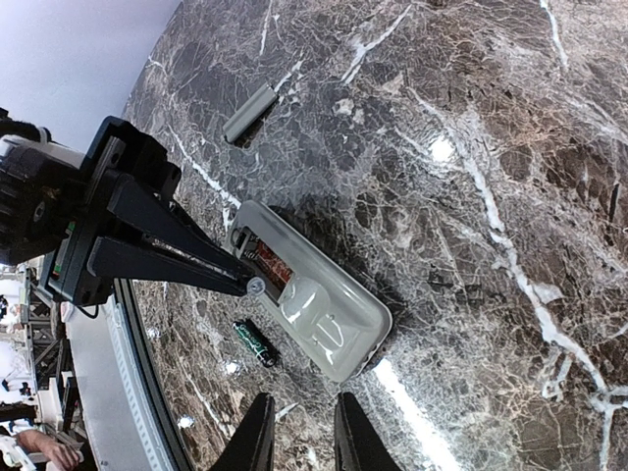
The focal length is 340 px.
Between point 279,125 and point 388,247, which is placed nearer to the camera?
point 388,247

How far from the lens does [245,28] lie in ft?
0.970

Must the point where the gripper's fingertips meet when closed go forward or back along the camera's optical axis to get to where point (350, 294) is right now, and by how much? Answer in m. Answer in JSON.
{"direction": "forward", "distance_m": 0.068}

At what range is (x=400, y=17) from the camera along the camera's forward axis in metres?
0.177

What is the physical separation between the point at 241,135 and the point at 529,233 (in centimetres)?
22.5

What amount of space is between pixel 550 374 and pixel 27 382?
3701 millimetres

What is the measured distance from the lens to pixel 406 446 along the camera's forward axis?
0.147 metres

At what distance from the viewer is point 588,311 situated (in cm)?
10.2

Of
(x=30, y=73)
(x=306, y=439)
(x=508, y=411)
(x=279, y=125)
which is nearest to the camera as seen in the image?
(x=508, y=411)

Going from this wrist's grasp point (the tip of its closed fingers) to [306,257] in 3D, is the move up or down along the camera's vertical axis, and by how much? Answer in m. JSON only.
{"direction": "up", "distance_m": 0.040}

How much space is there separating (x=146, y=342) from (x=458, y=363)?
13.65 inches

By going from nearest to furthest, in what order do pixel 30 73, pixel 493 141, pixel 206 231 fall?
1. pixel 493 141
2. pixel 206 231
3. pixel 30 73

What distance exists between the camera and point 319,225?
20.4 centimetres

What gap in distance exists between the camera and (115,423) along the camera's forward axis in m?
0.432

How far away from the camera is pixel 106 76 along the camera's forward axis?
1.724ft

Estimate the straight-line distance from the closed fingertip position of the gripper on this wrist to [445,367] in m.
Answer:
0.083

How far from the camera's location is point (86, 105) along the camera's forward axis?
0.551m

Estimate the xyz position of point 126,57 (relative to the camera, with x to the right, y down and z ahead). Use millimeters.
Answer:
(-340, -340, 517)

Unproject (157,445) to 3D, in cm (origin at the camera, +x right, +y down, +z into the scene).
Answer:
(-17.6, 25.1, 32.2)

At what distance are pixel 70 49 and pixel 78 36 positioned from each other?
0.031 metres

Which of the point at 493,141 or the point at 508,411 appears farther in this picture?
the point at 493,141

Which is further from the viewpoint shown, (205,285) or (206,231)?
(206,231)

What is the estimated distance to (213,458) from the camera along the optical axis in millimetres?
253

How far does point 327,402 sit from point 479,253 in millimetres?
121

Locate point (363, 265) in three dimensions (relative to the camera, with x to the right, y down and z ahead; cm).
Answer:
(3.2, 1.6, 18.0)

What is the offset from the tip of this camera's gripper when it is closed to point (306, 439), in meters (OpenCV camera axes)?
(0.001, 0.079, 0.096)

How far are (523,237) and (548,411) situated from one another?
0.258ft
